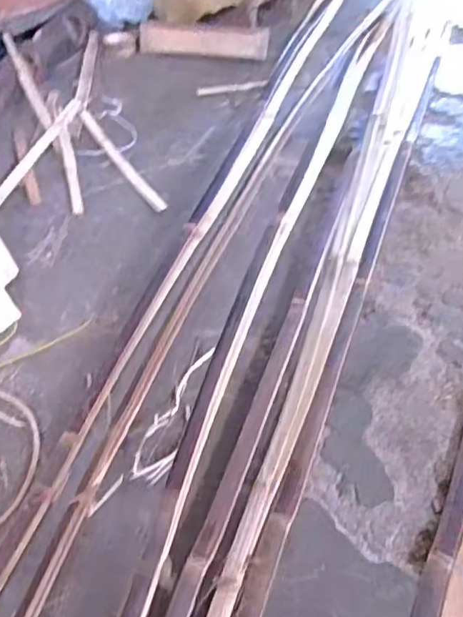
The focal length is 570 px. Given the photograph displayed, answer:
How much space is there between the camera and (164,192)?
3.507ft

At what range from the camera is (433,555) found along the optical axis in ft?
2.080

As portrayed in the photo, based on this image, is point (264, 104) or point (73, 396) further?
point (264, 104)

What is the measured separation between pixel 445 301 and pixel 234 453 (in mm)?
428

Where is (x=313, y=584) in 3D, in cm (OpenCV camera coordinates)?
(8.9, 30.0, 60.5)

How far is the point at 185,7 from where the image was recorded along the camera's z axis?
1375 millimetres

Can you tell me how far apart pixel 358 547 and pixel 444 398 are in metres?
0.251

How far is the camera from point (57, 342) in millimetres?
839

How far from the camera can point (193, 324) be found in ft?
2.775

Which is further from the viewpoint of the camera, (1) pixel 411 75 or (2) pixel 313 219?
(1) pixel 411 75

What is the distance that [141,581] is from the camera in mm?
481

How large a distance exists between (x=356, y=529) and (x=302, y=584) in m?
0.094

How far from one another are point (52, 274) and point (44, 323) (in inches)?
3.87

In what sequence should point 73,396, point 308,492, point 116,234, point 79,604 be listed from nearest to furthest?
point 79,604, point 308,492, point 73,396, point 116,234

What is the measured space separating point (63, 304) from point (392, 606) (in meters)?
0.614

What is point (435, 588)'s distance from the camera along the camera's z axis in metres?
0.609

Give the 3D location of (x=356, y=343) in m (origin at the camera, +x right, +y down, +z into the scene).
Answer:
(0.181, 0.051, 0.819)

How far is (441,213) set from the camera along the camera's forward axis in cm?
104.1

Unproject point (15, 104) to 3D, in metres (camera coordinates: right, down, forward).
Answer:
(-0.454, -0.426, 1.203)

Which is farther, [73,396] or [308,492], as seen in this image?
[73,396]

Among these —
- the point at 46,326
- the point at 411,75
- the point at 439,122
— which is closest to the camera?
the point at 46,326

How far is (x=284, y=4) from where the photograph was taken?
150.4 cm

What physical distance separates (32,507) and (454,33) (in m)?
1.519
